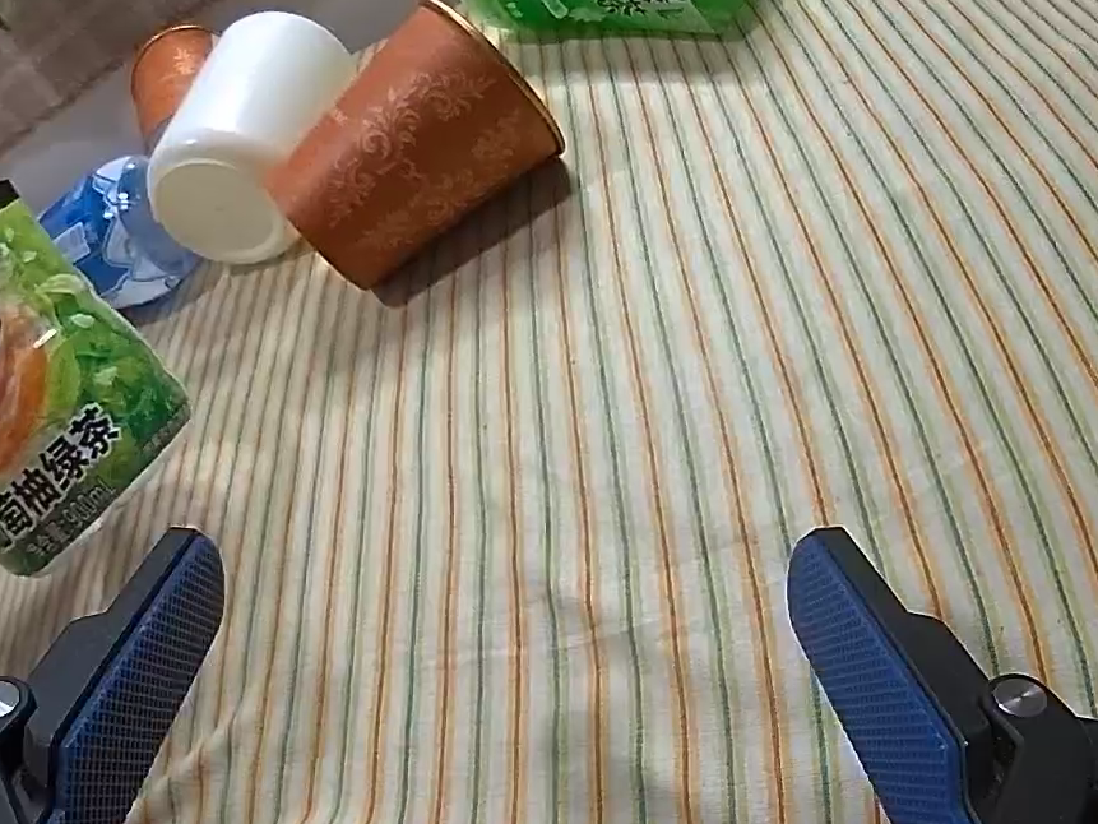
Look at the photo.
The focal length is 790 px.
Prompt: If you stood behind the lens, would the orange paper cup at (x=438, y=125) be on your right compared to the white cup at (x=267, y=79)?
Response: yes

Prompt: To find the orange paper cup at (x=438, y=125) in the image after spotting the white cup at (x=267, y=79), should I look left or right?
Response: right

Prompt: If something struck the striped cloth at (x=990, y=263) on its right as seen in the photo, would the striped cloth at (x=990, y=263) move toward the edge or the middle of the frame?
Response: the middle

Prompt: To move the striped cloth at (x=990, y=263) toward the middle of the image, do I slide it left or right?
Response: left

